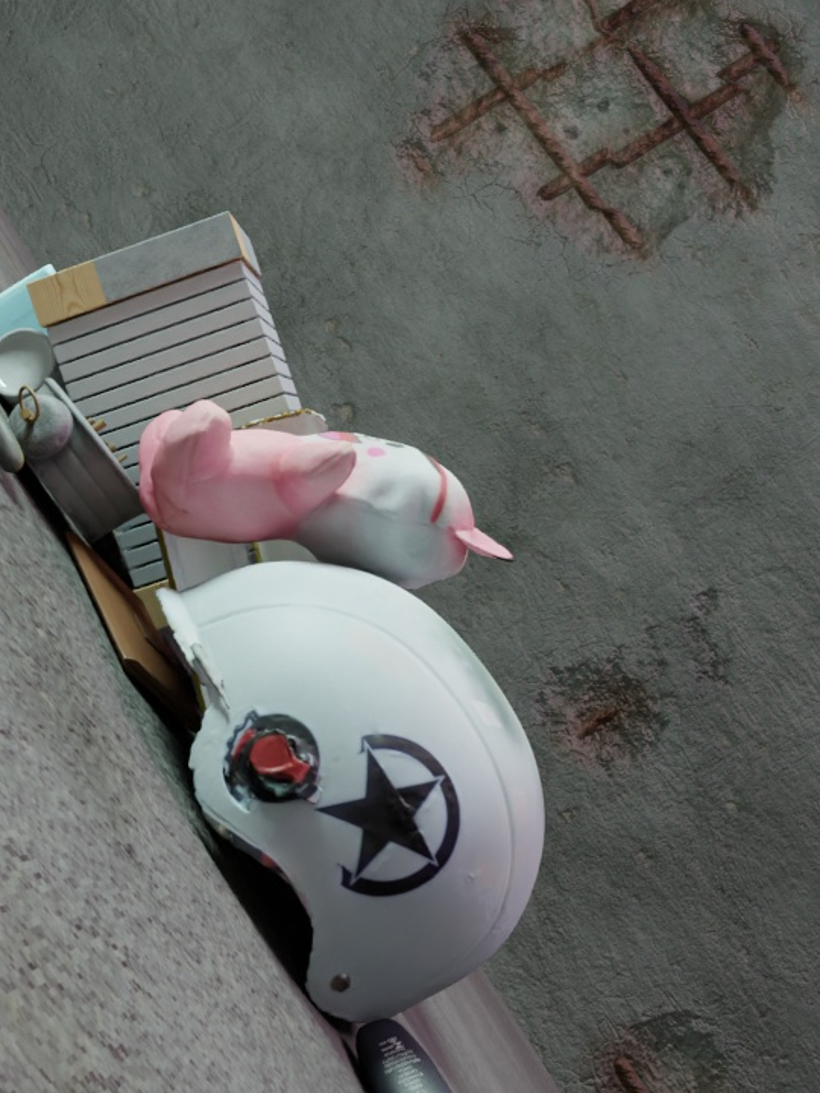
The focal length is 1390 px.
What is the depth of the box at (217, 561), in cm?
90.5
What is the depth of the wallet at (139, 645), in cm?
82.4
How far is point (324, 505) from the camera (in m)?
0.780
